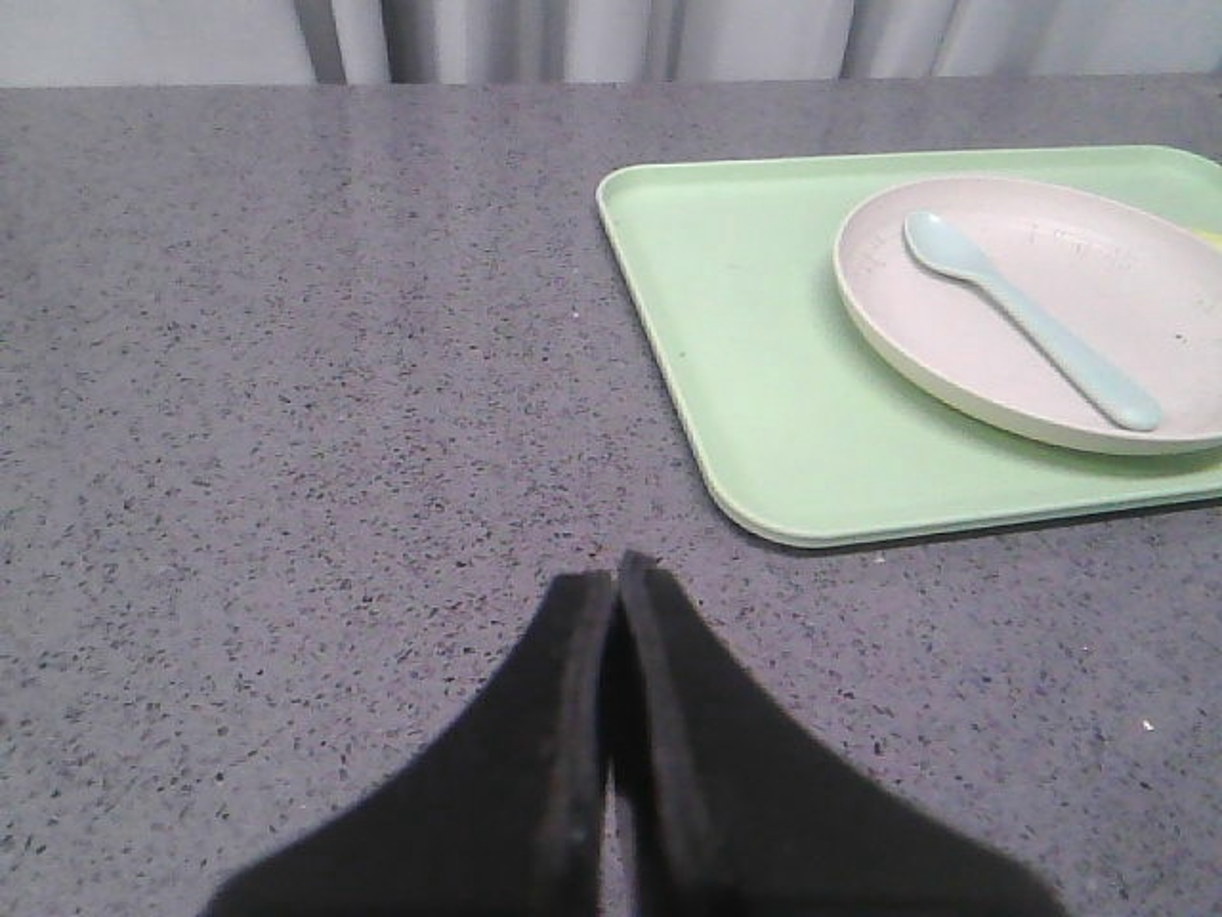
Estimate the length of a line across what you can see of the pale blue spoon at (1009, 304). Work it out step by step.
True size: about 15.4 cm
Edges: (905, 219), (1157, 425)
Size in pixels = sqrt((1157 - 905)^2 + (425 - 219)^2) = 325 px
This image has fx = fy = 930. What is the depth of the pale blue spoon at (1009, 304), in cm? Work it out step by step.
Depth = focal length * true size / size in pixels = 930 * 15.4 / 325 = 44.1 cm
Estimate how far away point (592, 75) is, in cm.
62.4
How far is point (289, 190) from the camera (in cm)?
48.6
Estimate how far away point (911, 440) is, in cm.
37.1
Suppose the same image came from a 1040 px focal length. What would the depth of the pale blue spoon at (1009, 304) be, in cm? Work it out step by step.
Depth = focal length * true size / size in pixels = 1040 * 15.4 / 325 = 49.3 cm
